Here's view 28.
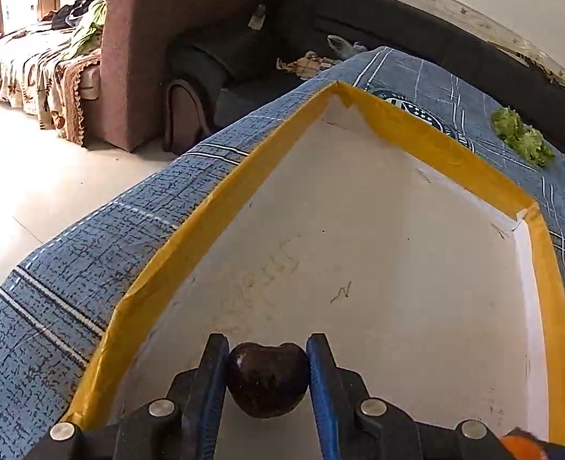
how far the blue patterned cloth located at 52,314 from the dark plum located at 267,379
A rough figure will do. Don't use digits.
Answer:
ten centimetres
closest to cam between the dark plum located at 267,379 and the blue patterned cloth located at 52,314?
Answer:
the dark plum
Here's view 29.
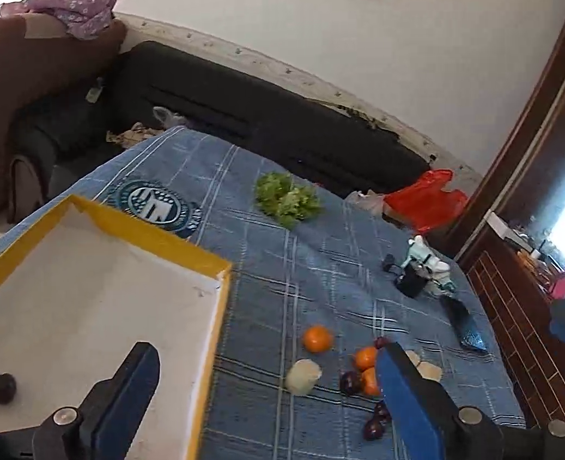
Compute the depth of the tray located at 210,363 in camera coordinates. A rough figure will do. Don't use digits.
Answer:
twenty-seven centimetres
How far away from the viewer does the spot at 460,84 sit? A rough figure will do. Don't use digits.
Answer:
one hundred sixty-three centimetres
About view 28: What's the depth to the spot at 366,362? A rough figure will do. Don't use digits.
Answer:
fifteen centimetres
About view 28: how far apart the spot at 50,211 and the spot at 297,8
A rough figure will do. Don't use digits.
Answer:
one hundred thirty-eight centimetres
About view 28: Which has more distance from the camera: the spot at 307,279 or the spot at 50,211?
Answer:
the spot at 50,211
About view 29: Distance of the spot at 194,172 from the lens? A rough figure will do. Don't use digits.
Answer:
sixty-four centimetres
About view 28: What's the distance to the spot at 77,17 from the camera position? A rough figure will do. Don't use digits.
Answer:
one hundred forty-five centimetres
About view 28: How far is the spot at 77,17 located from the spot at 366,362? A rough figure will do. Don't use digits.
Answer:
two hundred twenty-nine centimetres
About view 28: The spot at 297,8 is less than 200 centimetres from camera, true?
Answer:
yes
